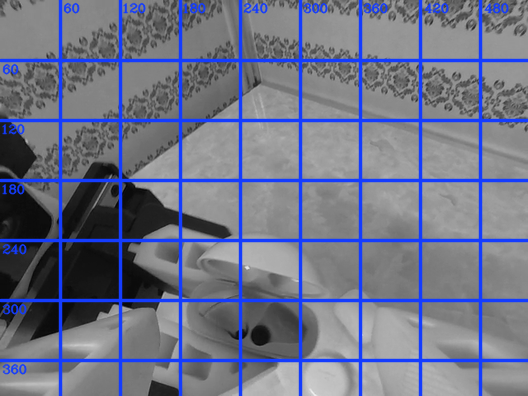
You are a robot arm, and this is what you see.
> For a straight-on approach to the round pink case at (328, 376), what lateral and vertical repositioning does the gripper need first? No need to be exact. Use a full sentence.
Before approaching the round pink case at (328, 376), the arm must first move 0.07 meters right and 0.24 meters down.
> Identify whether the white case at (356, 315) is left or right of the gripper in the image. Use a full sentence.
Relative to the end effector, the white case at (356, 315) falls on the right.
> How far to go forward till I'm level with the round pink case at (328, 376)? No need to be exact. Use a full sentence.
The along-axis distance from the fingertips to the round pink case at (328, 376) works out to 0.15 meters.
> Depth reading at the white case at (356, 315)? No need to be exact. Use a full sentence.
The camera is separated from the white case at (356, 315) by 0.37 meters.
